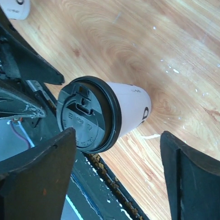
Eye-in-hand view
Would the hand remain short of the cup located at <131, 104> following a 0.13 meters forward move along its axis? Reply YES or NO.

NO.

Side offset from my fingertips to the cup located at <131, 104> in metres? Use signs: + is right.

0.012

